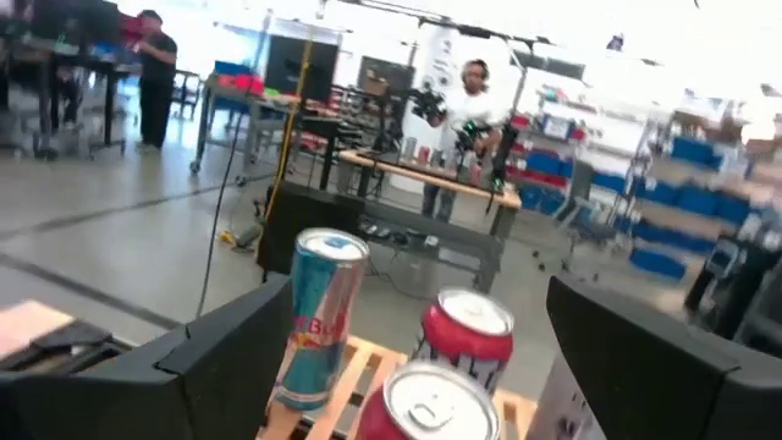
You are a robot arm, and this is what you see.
whats the distance gripper tips -> the red can @ [466, 340]
1. 33.2 cm 2. 15.6 cm 3. 70.7 cm
Answer: 2
How far does the hand need to go straight ahead to be even with the can lid @ [441, 408]?
1. 7.1 cm 2. 3.7 cm
Answer: 2
how far should the hand go to the side and up or down to be in front of the can lid @ [441, 408]
1. 1.3 cm right, then 8.1 cm down 2. 1.3 cm right, then 8.1 cm up
Answer: 1
